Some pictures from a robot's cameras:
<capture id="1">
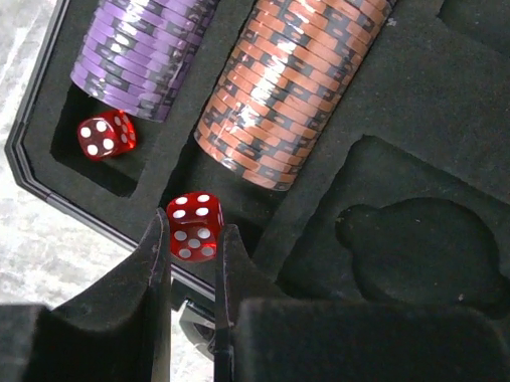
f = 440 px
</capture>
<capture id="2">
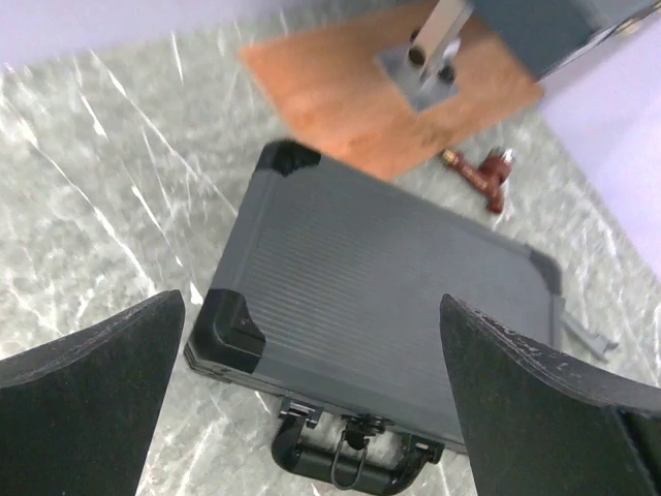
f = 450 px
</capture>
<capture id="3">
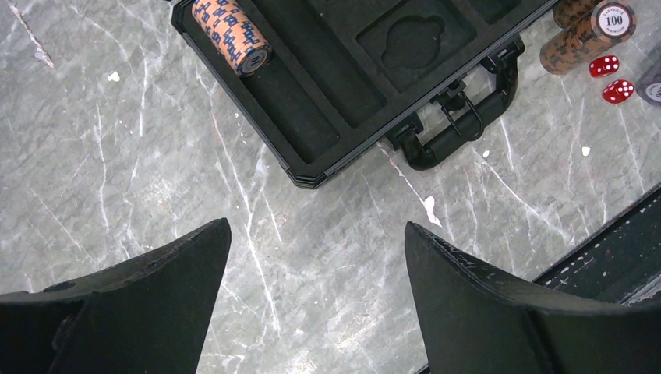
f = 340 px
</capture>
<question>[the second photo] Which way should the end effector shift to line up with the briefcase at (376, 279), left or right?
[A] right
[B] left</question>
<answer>[A]</answer>
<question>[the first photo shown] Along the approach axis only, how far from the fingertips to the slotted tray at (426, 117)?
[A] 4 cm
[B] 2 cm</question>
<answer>[B]</answer>
